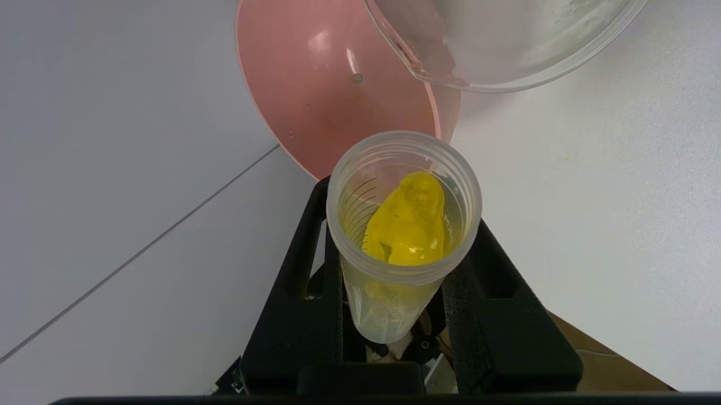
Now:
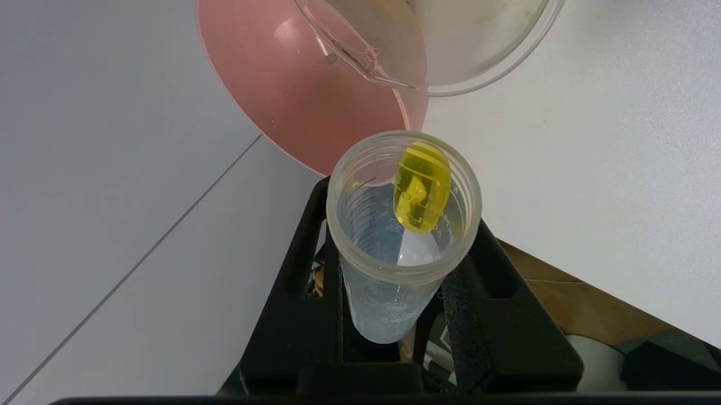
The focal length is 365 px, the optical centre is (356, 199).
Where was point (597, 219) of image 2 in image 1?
[609, 267]
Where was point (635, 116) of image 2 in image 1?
[660, 160]
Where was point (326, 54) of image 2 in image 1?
[355, 72]
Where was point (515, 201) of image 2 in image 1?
[525, 241]
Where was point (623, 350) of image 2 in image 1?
out of view
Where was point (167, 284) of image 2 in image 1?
[147, 292]
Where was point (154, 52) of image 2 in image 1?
[183, 48]
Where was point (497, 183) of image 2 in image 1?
[508, 221]
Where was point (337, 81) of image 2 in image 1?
[360, 100]
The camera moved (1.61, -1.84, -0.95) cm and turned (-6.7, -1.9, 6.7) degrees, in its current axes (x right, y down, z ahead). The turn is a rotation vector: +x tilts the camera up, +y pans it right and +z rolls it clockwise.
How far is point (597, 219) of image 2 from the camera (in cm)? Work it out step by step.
Match in image 1: (609, 267)
Lens distortion: small
With the camera's turn undone = (609, 267) rotated by (6.7, 1.9, -6.7) degrees = (628, 194)
Disparity in x = 628 - 597 = 31 px
Pixels from centre = 628 - 356 = 272 px
Depth = (focal length × move right - pixels from centre × move ahead) / disparity = (365 × 1.61 - 272 × (-0.95)) / 31 = (587.65 - (-258.4)) / 31 = 846.05 / 31 = 27.3 cm
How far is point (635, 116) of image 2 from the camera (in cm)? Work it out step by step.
Match in image 1: (660, 160)
Lens distortion: small
With the camera's turn undone = (660, 160) rotated by (6.7, 1.9, -6.7) degrees = (680, 76)
Disparity in x = 680 - 635 = 45 px
Pixels from centre = 680 - 356 = 324 px
Depth = (focal length × move right - pixels from centre × move ahead) / disparity = (365 × 1.61 - 324 × (-0.95)) / 45 = (587.65 - (-307.8)) / 45 = 895.45 / 45 = 19.9 cm
